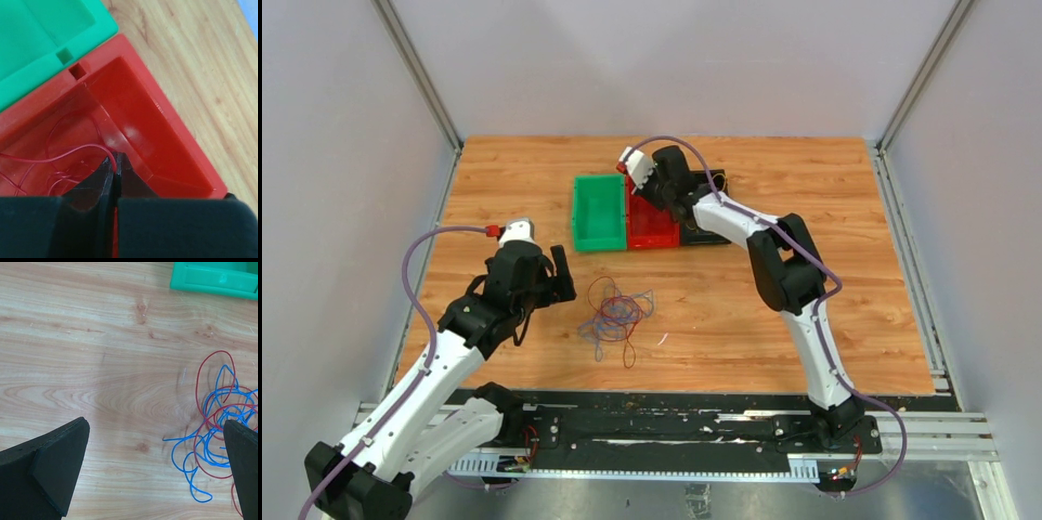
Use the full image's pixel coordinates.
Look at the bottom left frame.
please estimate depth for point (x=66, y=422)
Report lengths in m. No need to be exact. 0.29
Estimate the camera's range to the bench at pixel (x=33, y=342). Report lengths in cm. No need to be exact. 29
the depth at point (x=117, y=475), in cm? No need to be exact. 29
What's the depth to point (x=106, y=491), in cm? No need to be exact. 29
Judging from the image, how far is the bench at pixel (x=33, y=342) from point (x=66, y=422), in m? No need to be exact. 0.10
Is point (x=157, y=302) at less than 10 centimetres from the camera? No
